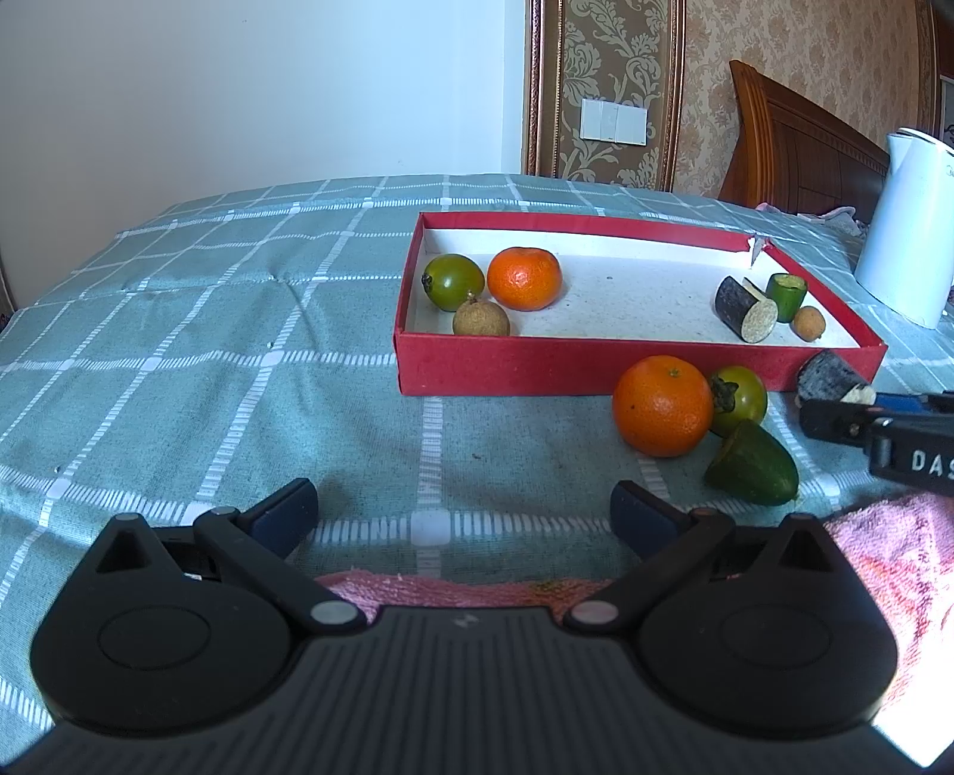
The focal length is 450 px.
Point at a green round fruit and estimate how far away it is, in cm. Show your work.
Pixel: (452, 278)
Endpoints: (428, 295), (475, 263)
Apparent span = √((475 − 428)² + (295 − 263)²) = 57 px
Physical span ≈ 3.4 cm
Depth = focal length × physical span / apparent span = 450 × 3.4 / 57 = 26.8 cm
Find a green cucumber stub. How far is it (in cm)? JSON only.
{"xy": [753, 467], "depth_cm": 14.0}
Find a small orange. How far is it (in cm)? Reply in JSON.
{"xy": [663, 396], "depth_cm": 16.0}
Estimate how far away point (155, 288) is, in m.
0.31
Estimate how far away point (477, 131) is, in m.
0.82
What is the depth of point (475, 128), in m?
0.81
